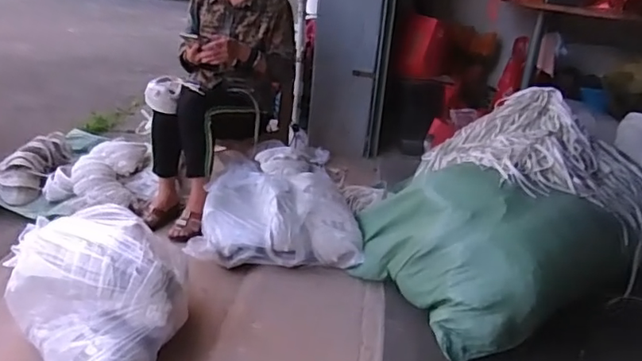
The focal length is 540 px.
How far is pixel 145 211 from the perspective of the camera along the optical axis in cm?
203.6

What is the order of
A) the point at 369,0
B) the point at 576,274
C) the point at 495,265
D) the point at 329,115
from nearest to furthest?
the point at 495,265, the point at 576,274, the point at 369,0, the point at 329,115

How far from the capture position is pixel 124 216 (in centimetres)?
140.2

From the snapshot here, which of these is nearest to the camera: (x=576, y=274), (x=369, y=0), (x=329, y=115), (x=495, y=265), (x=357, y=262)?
(x=495, y=265)

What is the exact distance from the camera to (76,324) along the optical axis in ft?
4.039

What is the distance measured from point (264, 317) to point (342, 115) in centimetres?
146.8

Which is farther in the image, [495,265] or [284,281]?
[284,281]

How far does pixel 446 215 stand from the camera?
1386 millimetres

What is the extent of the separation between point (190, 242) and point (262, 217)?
268 mm

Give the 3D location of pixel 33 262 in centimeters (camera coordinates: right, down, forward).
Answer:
(-69.4, 19.9, 130.7)

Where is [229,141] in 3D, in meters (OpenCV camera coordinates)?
(-0.355, -0.152, 2.096)

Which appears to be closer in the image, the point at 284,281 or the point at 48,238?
the point at 48,238

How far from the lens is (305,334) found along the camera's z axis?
1431 mm

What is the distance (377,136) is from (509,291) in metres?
1.614

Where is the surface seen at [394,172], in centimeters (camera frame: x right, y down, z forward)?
(36.1, -3.7, 266.1)

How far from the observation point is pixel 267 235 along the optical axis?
1706 millimetres

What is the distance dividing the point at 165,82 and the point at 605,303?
1566 millimetres

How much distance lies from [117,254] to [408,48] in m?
2.034

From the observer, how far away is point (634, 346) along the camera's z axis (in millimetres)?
1585

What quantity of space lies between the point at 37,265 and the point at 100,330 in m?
0.247

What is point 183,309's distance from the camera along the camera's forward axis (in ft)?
4.418

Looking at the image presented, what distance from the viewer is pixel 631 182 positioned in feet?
5.468

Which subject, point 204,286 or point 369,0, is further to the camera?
point 369,0
